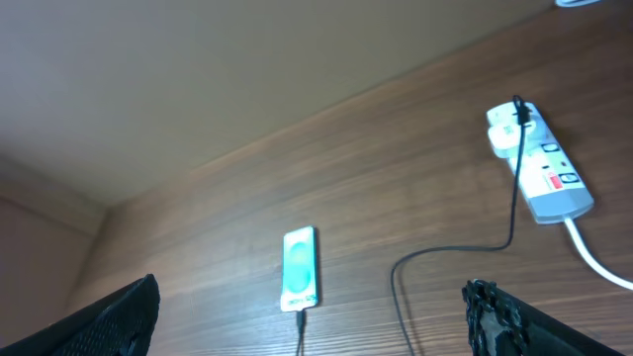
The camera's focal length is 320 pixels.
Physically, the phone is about 14 centimeters in length.
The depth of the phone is 56 centimeters.
